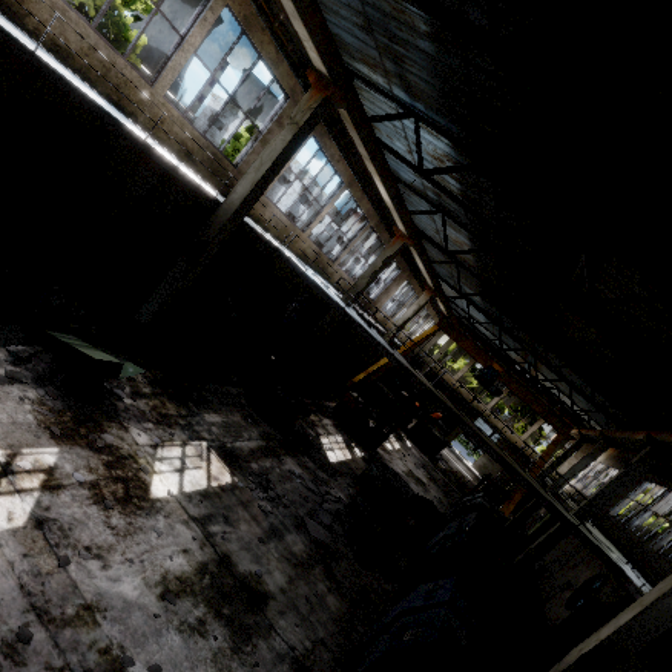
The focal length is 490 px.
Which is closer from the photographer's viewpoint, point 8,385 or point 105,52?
point 8,385

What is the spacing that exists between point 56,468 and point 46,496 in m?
0.61

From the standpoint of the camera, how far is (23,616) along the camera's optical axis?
4.48 meters

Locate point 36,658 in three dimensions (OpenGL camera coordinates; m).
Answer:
(-2.93, -3.16, -4.22)

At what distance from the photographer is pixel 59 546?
5.49 meters

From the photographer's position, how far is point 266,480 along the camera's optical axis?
11.1 m

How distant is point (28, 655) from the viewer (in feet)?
13.8

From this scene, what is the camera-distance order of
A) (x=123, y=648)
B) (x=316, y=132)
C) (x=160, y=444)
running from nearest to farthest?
1. (x=123, y=648)
2. (x=160, y=444)
3. (x=316, y=132)

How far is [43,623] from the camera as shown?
457cm

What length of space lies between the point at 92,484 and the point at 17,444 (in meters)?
1.17

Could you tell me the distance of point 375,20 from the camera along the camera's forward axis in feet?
41.7

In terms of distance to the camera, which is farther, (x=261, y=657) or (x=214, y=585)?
(x=214, y=585)

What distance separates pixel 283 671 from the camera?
257 inches

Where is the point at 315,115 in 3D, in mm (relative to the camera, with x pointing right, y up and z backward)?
(-580, 5210, -12604)

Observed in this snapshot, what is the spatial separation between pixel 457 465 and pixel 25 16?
37.7m

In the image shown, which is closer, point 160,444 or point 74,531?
point 74,531

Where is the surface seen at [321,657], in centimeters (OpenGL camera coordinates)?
(-24, -524, -741)

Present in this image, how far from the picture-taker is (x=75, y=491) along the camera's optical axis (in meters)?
6.46

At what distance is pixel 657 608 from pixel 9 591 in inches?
394

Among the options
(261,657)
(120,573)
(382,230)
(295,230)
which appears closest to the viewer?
(120,573)

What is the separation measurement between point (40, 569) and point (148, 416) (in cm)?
476

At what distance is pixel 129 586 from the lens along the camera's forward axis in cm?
577

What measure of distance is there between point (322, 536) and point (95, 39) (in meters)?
11.9
